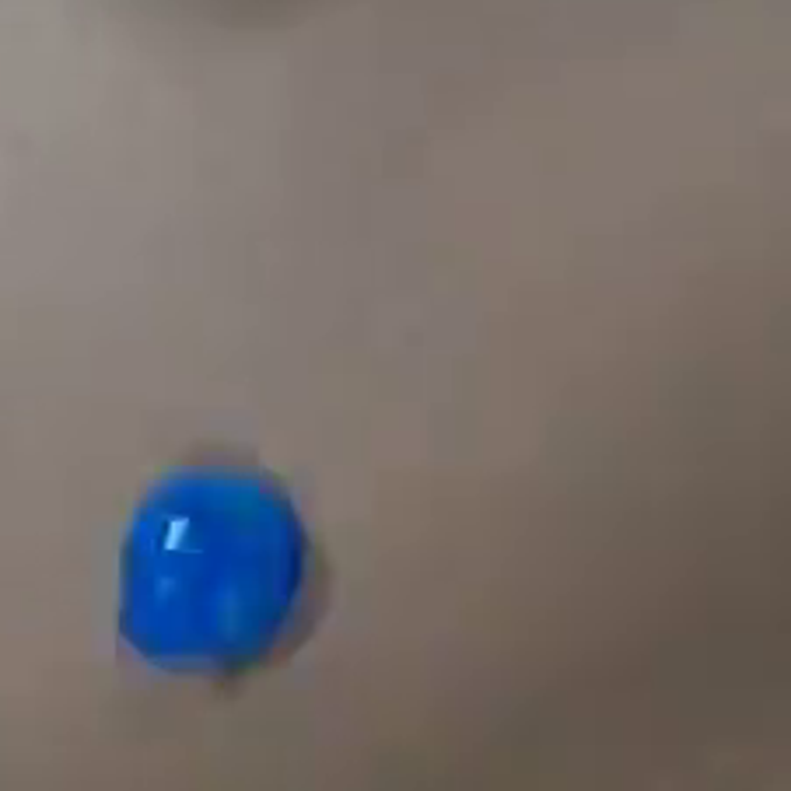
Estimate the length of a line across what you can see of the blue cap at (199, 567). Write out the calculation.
True size ≈ 6.6 cm
Edges: (120, 567), (316, 567)
Size in pixels = 316 - 120 = 196 px
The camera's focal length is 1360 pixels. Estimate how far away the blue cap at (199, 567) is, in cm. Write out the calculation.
Depth = focal length · true size / size in pixels = 1360 · 6.6 / 196 = 45.8 cm
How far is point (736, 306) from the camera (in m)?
0.459
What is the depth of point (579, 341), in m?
0.466
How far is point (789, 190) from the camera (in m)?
0.461
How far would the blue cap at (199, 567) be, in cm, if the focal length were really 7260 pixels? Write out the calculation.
Depth = focal length · true size / size in pixels = 7260 · 6.6 / 196 = 244.5 cm
